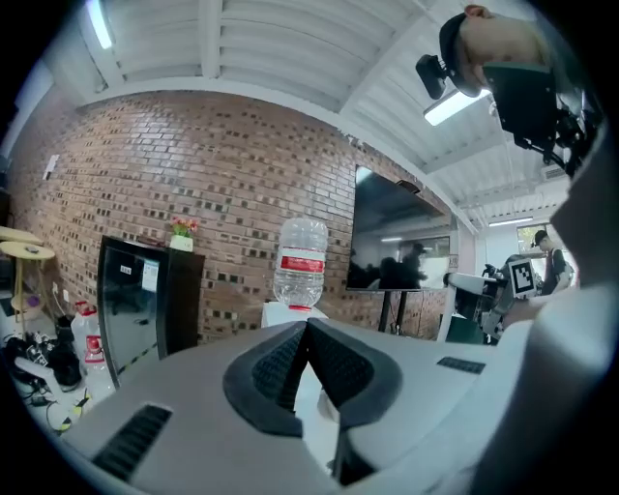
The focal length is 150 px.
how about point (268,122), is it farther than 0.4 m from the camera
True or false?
True
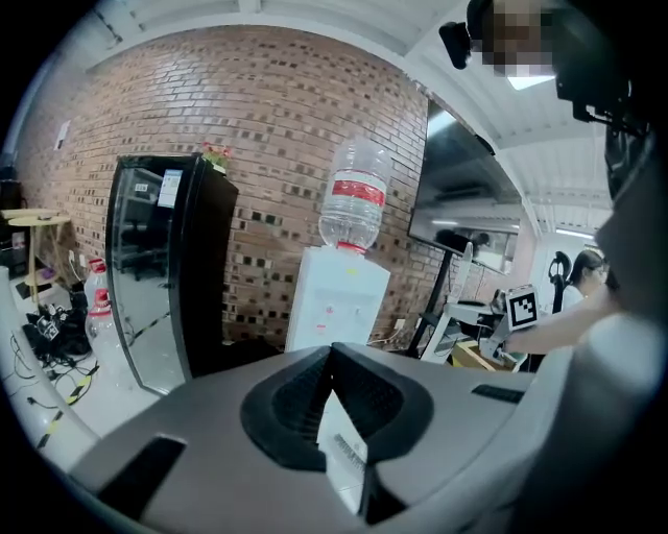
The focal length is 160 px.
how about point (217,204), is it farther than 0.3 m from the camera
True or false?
True
